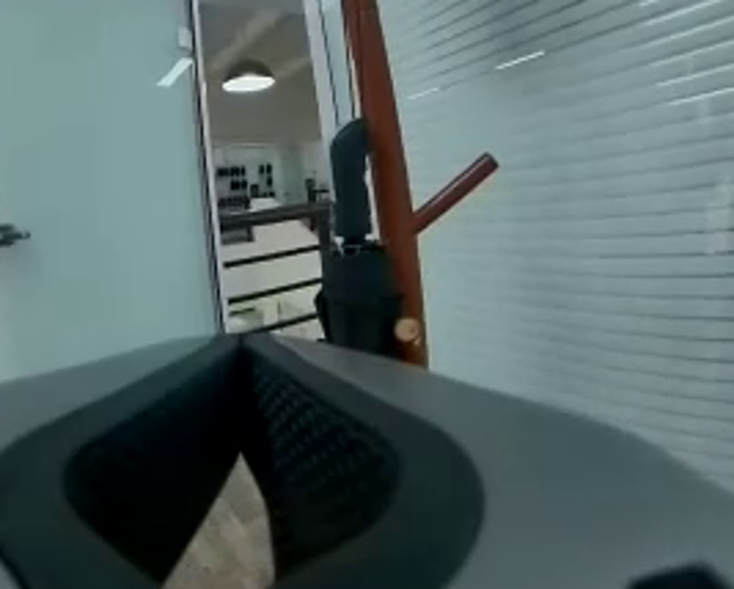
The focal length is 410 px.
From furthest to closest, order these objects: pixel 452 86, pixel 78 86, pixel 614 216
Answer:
pixel 78 86 → pixel 452 86 → pixel 614 216

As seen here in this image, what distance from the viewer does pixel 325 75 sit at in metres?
0.729

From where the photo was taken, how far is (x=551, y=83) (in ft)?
1.478

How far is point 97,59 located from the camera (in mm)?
1076

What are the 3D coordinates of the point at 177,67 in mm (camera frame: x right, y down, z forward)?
(-700, -838, 1290)

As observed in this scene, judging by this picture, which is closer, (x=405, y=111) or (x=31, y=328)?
(x=405, y=111)

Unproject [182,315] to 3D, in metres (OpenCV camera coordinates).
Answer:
(-0.668, 0.106, 1.490)

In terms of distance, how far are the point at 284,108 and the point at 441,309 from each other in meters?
3.229

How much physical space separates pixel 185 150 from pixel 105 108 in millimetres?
343

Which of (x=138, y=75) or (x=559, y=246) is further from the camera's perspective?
(x=138, y=75)

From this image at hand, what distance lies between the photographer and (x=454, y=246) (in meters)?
0.630

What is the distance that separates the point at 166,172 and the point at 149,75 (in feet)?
1.250

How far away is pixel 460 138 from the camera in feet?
1.870

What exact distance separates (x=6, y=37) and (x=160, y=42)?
0.589 metres

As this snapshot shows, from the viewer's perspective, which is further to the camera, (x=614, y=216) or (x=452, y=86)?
(x=452, y=86)

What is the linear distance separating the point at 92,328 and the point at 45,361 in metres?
0.197

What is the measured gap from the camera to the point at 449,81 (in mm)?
550

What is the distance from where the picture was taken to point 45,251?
1109 millimetres

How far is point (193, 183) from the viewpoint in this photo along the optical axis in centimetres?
142.8

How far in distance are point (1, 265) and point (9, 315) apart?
6.66 inches

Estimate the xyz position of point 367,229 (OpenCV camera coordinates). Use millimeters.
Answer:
(1, -48, 320)

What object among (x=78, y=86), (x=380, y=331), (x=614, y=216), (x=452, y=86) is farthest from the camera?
(x=78, y=86)

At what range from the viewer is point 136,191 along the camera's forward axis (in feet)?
4.200
